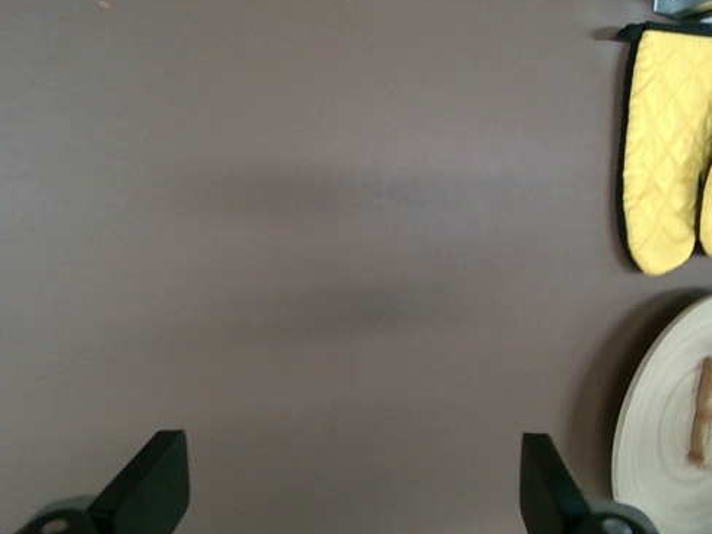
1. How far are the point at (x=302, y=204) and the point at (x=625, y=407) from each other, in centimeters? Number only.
34.9
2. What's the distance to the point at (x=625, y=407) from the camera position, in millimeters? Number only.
508
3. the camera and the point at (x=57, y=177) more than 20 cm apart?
Yes
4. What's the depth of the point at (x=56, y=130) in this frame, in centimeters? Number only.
35.1
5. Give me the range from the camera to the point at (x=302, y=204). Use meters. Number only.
0.412
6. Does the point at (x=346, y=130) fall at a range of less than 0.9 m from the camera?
Yes
